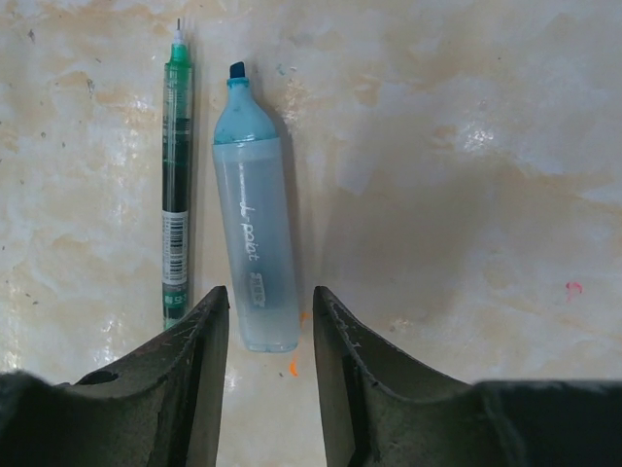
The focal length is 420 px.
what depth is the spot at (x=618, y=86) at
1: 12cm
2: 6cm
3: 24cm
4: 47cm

1

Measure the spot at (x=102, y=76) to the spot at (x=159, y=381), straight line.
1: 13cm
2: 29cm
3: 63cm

1

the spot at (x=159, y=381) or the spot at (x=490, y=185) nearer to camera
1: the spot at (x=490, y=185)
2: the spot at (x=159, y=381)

2

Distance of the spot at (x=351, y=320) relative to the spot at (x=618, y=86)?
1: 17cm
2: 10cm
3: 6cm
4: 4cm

2

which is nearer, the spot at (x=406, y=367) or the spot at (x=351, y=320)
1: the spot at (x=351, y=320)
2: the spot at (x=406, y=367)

2

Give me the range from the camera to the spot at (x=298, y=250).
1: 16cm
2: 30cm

1

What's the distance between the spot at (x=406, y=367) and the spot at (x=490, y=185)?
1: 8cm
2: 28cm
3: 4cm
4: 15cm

1

